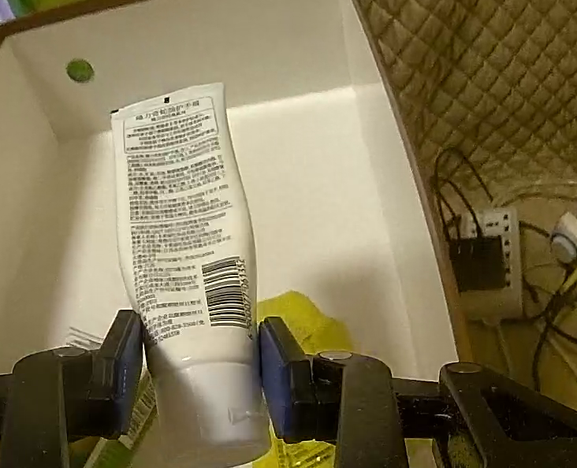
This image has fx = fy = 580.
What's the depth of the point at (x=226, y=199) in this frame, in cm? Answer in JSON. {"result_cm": 16.7}
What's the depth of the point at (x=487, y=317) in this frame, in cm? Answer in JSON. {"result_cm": 64.2}
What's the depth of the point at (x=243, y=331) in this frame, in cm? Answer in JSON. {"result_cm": 13.9}
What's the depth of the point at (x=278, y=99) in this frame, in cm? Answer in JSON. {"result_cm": 44.0}
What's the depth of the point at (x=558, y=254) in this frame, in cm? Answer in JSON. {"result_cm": 66.7}
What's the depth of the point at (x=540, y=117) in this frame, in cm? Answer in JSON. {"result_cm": 70.8}
